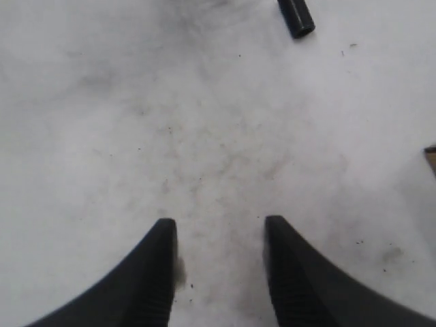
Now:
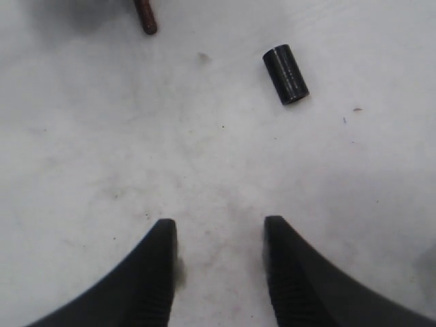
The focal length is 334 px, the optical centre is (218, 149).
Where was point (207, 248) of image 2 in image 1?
[226, 157]
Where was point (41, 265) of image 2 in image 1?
[75, 171]
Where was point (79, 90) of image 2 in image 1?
[118, 20]
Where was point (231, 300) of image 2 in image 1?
[246, 202]
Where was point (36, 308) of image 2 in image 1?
[68, 210]
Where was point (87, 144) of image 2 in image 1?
[123, 66]
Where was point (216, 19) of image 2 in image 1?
out of view
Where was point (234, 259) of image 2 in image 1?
[249, 167]
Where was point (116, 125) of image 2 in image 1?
[150, 51]
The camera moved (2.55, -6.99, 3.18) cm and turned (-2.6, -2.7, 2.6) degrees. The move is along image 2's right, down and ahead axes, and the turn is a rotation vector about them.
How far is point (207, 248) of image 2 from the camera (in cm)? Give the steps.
In image 1: (226, 157)
Lens distortion: small
Corrected for the turn = (226, 157) rotated by (2.6, 2.7, -2.6) degrees = (242, 141)
Shift in y = 141 - 248 = -107 px
Pixels from centre = 141 - 149 = -8 px
Depth = (focal length · move down - pixels from centre · move ahead) / shift = (334 · (-6.99) - (-8) · 3.18) / (-107) = (-2334.66 - (-25.44)) / (-107) = -2309.22 / (-107) = 21.6 cm
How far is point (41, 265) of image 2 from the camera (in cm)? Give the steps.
In image 1: (75, 171)
Lens distortion: small
Corrected for the turn = (75, 171) rotated by (2.6, 2.7, -2.6) degrees = (94, 162)
Shift in y = 162 - 265 = -103 px
Pixels from centre = 162 - 149 = 13 px
Depth = (focal length · move down - pixels from centre · move ahead) / shift = (334 · (-6.99) - 13 · 3.18) / (-103) = (-2334.66 - 41.34) / (-103) = -2376 / (-103) = 23.1 cm
